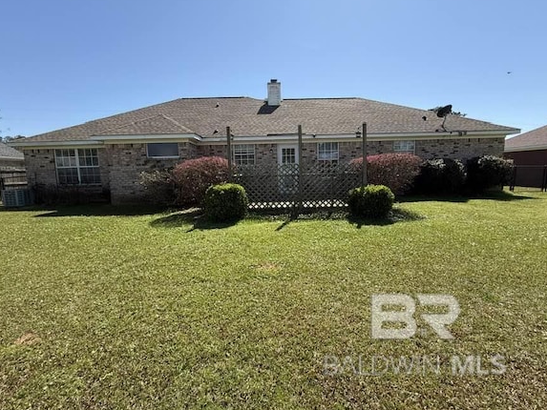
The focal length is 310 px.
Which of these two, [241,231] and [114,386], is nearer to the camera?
[114,386]

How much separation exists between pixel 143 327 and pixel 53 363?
2.60 ft

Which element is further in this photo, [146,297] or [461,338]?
[146,297]

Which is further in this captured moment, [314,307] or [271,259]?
[271,259]

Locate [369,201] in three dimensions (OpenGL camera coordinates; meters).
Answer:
(2.62, 0.10, -8.34)

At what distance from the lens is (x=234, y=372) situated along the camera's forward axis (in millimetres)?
2584

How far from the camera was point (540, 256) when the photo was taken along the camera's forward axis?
5248 mm

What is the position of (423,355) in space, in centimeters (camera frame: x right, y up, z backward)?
(135, -135, -279)

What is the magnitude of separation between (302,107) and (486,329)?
15.6 m

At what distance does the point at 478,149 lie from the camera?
14.6 m

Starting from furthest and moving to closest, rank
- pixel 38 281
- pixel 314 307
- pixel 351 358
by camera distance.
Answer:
pixel 38 281, pixel 314 307, pixel 351 358

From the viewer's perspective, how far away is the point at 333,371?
102 inches

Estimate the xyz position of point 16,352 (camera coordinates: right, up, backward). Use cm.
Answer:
(-243, -140, -288)

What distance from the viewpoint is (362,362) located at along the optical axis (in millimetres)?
2701

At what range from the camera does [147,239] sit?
6.80m

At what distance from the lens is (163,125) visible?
40.4 ft

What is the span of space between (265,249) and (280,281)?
1.56 m

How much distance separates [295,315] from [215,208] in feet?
17.8

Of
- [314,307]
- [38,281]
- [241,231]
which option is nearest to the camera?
[314,307]

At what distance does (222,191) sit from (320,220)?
9.26ft

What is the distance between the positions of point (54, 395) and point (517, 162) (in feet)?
95.8

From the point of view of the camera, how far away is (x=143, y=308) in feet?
12.0

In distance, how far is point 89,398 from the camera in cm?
233
